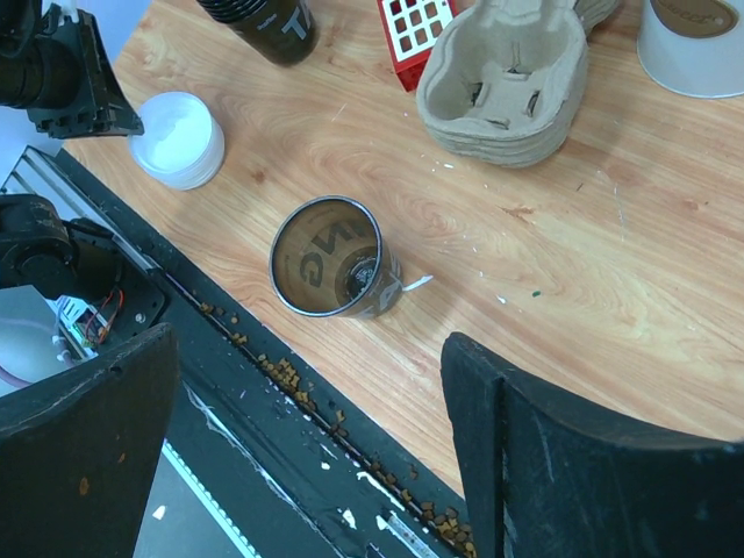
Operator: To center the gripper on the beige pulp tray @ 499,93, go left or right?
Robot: right
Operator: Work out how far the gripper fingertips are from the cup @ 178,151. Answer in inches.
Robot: 16.5
